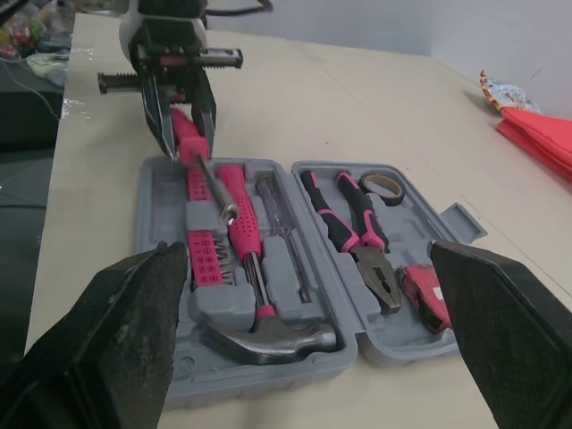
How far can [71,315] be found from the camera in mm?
60

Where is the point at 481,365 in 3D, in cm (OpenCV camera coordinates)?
(4.2, 3.2, 7.4)

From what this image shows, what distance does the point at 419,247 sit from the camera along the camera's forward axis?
27.8cm

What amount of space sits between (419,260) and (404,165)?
169 mm

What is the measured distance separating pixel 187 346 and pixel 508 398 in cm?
14.9

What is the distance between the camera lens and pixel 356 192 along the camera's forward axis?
0.304 meters

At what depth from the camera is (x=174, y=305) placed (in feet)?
0.293

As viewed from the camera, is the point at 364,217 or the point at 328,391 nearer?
the point at 328,391

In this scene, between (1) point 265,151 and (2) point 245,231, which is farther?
(1) point 265,151

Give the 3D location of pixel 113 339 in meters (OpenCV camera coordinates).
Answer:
(-0.028, 0.020, 0.057)

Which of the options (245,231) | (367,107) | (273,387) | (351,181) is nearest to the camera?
(273,387)

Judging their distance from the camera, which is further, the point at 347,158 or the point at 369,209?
the point at 347,158

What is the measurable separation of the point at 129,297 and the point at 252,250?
0.552 feet

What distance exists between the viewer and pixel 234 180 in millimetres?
280

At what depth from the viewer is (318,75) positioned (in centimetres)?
59.1

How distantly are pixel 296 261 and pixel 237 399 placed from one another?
0.296 ft

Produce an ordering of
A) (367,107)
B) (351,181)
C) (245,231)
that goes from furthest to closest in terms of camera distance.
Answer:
(367,107) → (351,181) → (245,231)

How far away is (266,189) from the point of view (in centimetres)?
29.2

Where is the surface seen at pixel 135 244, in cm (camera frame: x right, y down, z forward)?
(-9.7, 1.7, 22.3)

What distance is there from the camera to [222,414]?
0.171 m

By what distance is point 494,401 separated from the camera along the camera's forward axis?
7.0 centimetres

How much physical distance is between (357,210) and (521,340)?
23.1 centimetres

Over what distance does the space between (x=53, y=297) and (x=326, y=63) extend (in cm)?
60.4
